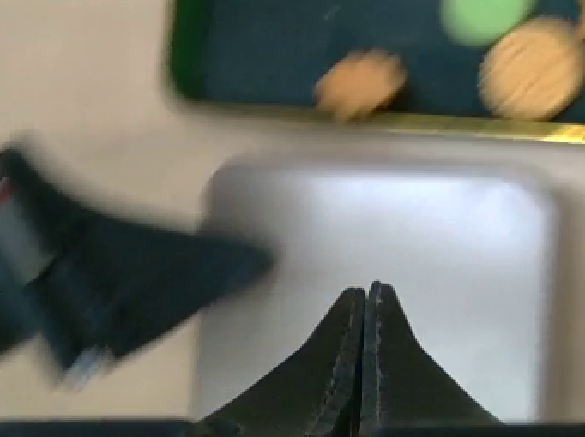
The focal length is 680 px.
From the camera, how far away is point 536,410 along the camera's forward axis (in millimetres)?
268

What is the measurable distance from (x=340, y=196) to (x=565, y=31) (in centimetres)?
13.6

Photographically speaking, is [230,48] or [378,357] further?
[230,48]

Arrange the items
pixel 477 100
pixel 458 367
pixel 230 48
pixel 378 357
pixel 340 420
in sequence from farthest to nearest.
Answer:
pixel 230 48 > pixel 477 100 > pixel 458 367 > pixel 378 357 > pixel 340 420

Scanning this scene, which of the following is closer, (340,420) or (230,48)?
(340,420)

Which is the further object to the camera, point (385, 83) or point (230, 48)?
point (230, 48)

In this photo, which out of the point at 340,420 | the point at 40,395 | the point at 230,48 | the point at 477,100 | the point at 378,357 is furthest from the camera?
the point at 40,395

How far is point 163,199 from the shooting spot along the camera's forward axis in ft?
1.52

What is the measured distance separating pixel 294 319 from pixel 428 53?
0.16 m

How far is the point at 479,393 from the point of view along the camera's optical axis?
27.9 cm

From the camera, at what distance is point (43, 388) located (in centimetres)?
51.9

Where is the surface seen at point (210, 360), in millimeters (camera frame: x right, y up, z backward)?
(-41, -73, -357)

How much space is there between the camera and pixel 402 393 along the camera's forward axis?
87 mm

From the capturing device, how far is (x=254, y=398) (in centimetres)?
8.9

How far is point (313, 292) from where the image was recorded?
0.32 m

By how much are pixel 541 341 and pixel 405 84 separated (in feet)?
0.53

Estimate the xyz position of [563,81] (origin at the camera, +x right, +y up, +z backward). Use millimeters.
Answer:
(129, 66, -309)

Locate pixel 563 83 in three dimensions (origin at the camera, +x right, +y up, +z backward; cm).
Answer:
(12.9, 6.5, -30.9)

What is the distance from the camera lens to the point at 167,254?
0.31 m

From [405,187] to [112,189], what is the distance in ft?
0.85

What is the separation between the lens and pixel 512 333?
0.893 feet

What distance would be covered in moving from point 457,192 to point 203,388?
169 millimetres

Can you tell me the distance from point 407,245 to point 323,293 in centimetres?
4.9
